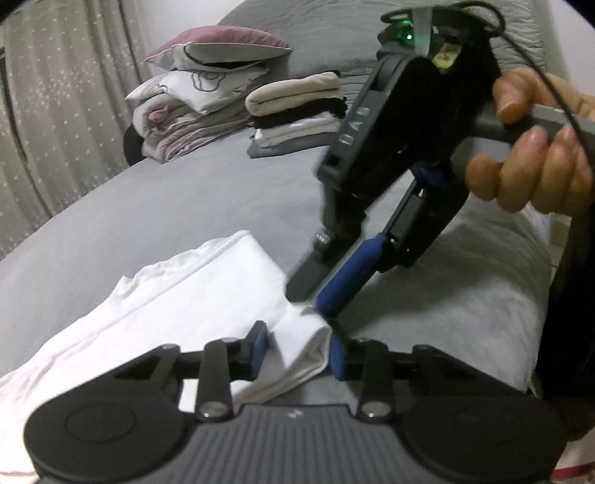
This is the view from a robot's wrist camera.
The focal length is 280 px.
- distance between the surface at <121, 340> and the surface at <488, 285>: 10.7 inches
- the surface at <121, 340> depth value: 7.3 inches
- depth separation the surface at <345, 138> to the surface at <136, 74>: 64.1 inches
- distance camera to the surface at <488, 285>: 5.8 inches
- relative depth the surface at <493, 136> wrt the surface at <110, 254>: -9.5 inches
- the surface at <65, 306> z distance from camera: 10.1 inches
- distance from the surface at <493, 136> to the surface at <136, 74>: 106.7 inches
